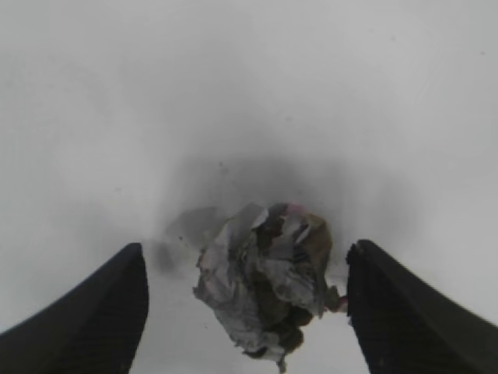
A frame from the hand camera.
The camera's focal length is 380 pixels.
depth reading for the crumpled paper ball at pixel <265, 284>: 12 cm
